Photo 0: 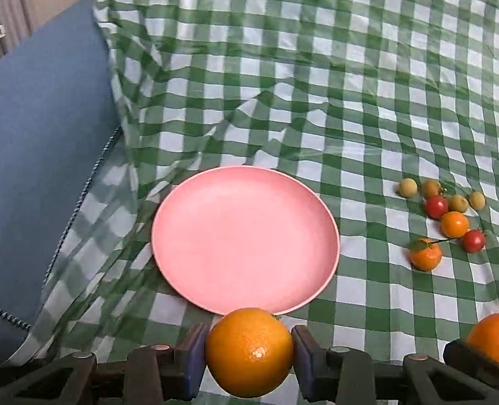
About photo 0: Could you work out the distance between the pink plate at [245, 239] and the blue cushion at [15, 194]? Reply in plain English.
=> The distance from the pink plate at [245, 239] to the blue cushion at [15, 194] is 24 cm.
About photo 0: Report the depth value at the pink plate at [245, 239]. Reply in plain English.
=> The pink plate at [245, 239] appears at a camera distance of 39 cm.
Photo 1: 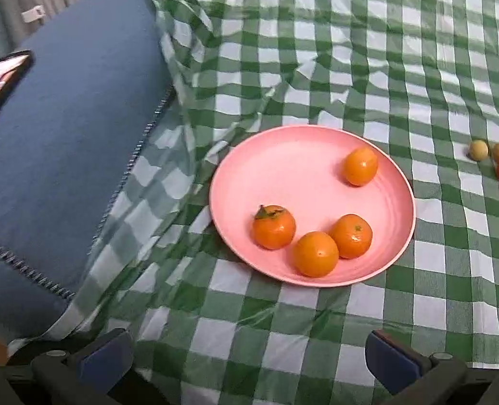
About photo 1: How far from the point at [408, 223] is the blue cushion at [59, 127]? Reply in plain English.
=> The straight-line distance between the blue cushion at [59, 127] and the point at [408, 223] is 32 cm.
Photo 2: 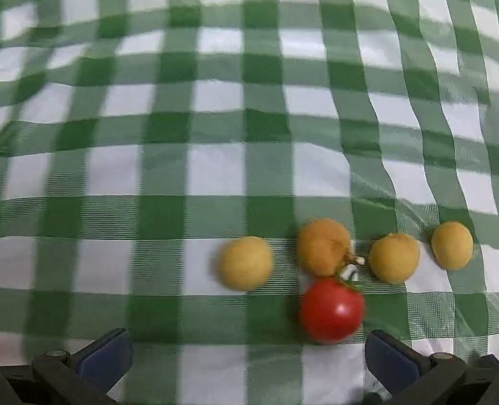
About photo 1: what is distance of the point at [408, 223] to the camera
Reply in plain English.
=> The z-distance from the camera to the point at [408, 223] is 31 cm.
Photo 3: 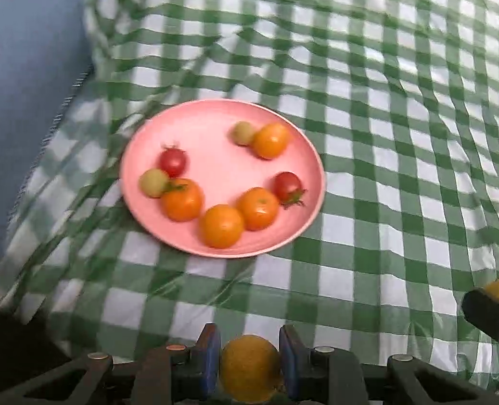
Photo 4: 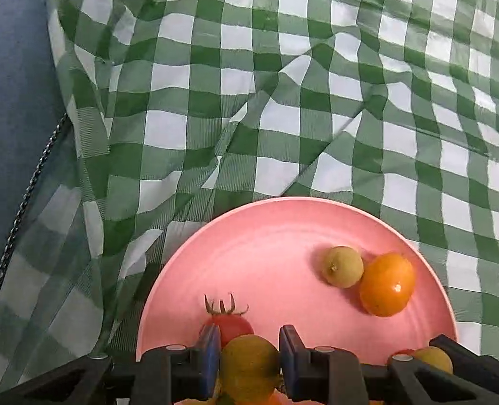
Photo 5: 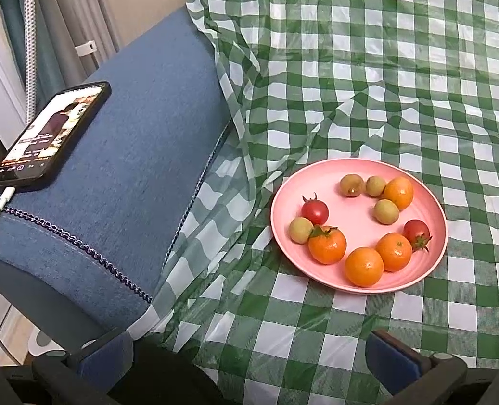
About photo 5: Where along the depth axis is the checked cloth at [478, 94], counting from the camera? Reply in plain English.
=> Looking through the camera, the checked cloth at [478, 94] is about 54 cm away.
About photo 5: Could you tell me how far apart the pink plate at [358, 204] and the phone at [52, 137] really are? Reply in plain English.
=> The pink plate at [358, 204] and the phone at [52, 137] are 34 cm apart.
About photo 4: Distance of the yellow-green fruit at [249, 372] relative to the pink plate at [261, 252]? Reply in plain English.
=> A string stretched from the pink plate at [261, 252] to the yellow-green fruit at [249, 372] would measure 11 cm.
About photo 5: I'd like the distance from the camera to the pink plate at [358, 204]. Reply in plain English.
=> The estimated depth of the pink plate at [358, 204] from the camera is 41 cm.
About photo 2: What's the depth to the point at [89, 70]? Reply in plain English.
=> The point at [89, 70] sits 23 cm from the camera.
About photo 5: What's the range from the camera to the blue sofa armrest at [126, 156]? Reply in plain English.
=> The blue sofa armrest at [126, 156] lies at roughly 31 cm from the camera.
